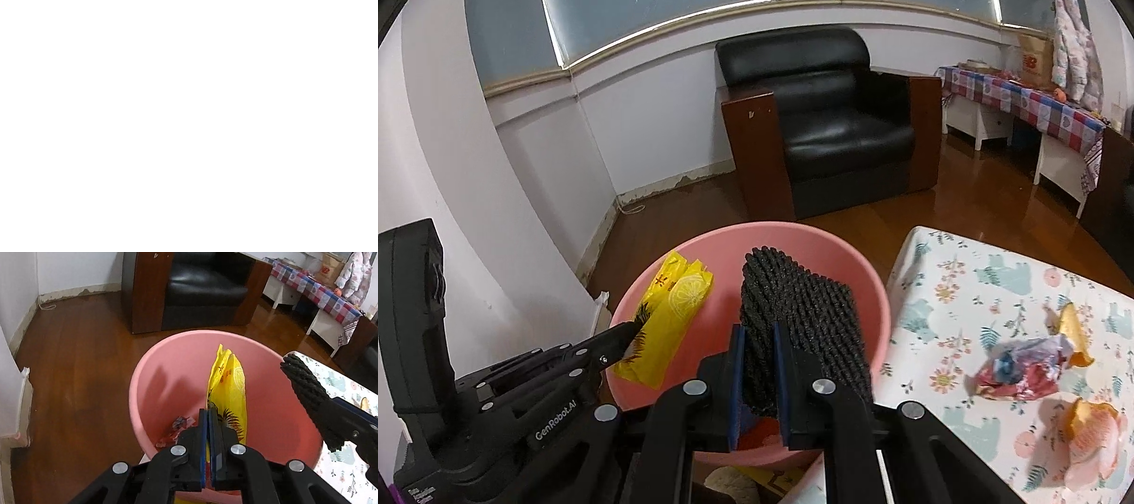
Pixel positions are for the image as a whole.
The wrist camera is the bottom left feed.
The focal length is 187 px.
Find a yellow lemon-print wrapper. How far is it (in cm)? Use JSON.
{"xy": [227, 382], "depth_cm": 13.8}
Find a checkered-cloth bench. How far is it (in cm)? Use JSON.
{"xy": [315, 286], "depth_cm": 146.3}
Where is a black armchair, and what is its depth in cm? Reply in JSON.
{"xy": [197, 274], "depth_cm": 107.1}
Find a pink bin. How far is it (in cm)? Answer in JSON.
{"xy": [164, 392], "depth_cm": 25.4}
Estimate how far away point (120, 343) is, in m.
0.968
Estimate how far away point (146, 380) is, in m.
0.190
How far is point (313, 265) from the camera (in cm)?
168.1
